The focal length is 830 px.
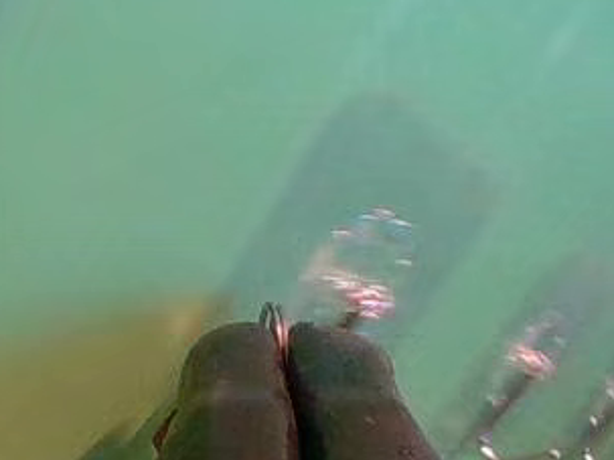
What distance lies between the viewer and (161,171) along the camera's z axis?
0.093 meters

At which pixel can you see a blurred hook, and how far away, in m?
[363, 266], 0.130 m

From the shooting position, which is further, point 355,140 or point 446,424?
point 446,424

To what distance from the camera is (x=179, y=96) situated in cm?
9.1

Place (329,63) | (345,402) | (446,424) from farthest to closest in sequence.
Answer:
(446,424)
(329,63)
(345,402)

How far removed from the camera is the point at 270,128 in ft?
0.337

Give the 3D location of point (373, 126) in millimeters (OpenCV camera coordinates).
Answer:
(9, -14, 116)

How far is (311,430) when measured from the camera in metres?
0.080

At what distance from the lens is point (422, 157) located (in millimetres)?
127

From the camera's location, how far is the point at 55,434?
0.324 ft

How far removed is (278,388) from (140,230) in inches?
0.96

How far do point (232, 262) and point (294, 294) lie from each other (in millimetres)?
16

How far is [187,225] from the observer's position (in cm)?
10.0

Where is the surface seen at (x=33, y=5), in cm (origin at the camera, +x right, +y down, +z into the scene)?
(-2.5, -2.0, 7.4)

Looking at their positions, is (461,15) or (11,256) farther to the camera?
(461,15)

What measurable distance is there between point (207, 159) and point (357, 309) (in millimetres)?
46

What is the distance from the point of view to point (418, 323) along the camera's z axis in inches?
5.88
